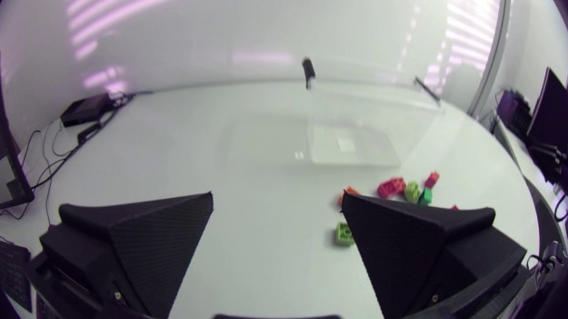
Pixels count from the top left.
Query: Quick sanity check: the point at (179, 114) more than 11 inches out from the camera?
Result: Yes
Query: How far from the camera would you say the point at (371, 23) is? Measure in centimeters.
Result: Around 58.9 centimeters
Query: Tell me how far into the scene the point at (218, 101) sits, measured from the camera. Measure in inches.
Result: Around 23.5 inches
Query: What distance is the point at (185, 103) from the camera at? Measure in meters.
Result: Around 0.584 meters
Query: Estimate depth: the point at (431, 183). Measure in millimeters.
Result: Around 383 millimeters
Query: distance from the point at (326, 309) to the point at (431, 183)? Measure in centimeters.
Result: Around 34.9 centimeters
